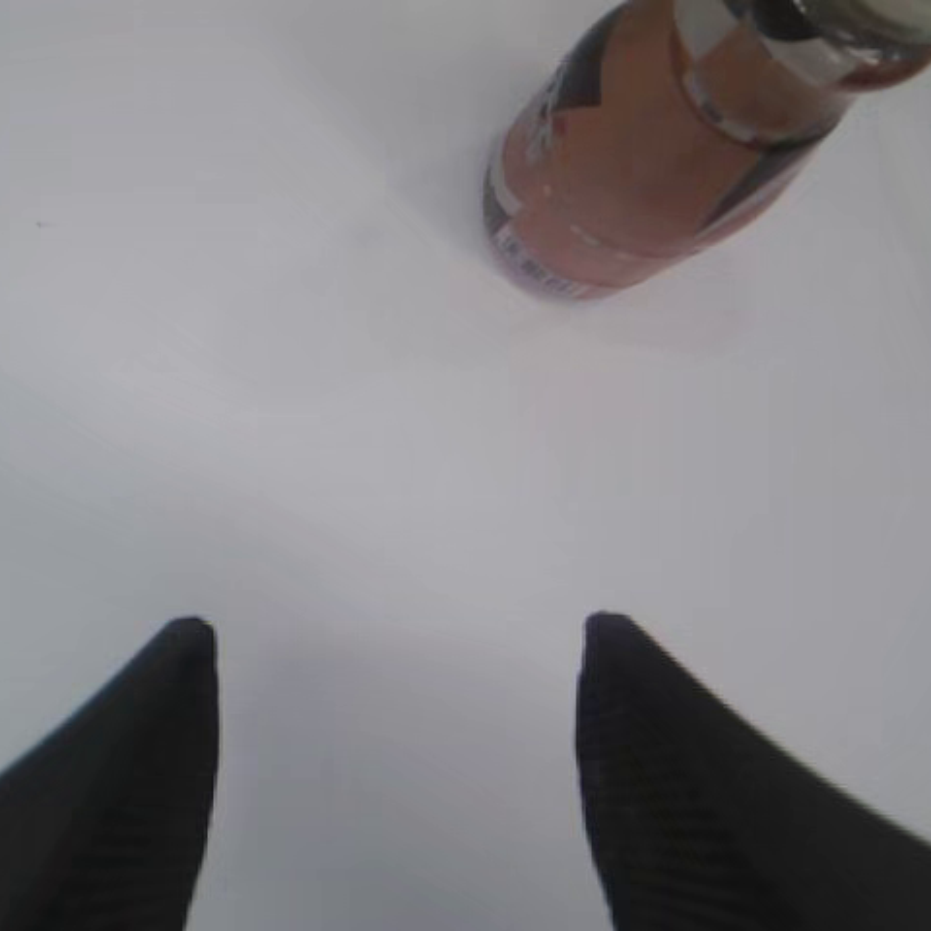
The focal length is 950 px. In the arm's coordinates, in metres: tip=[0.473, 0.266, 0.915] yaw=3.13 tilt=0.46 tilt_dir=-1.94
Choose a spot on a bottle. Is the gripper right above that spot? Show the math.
Bottle: pixel (685, 111)
Where the gripper would land: (301, 579)
Gap right in the image ≈ 0.061 m
Gap up in the image ≈ 0.096 m
Image right, in the arm's axes = (cos(yaw), sin(yaw)) = (cos(3.13), sin(3.13)) = (-1.000, 0.012)
Image up, in the arm's axes = (-sin(yaw), cos(yaw)) = (-0.012, -1.000)
Move = gap right × image right + gap up × image up = 0.061 × (-1.000, 0.012) + 0.096 × (-0.012, -1.000) = (-0.062, -0.095) m
Target = tip + move = (0.473, 0.266) + (-0.062, -0.095) = (0.411, 0.171) m
Distance to move = √((-0.062)² + (-0.095)²) = 0.113 m
Lined up (within 0.02 m)? 0.113 ≥ 0.02, so no
